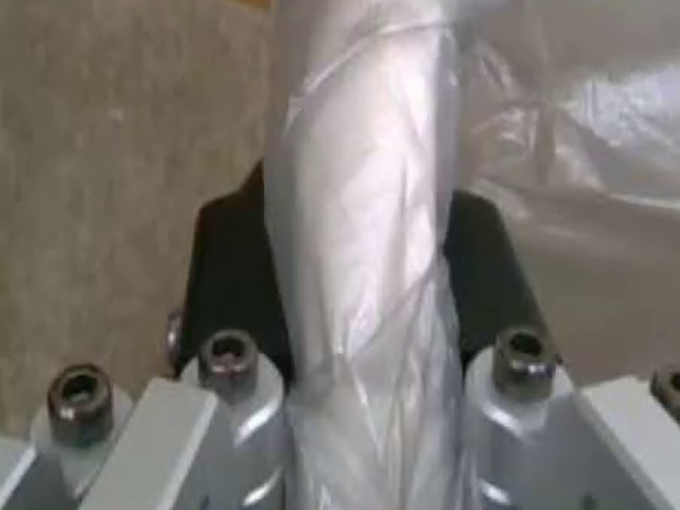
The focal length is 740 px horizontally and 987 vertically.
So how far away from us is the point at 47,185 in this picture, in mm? 381mm.
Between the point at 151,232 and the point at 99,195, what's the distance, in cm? 3.2cm.
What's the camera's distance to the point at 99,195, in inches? 15.4in.
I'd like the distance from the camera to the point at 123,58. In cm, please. 42.7cm.
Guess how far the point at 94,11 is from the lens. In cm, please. 43.1cm.
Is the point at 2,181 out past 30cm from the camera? Yes.
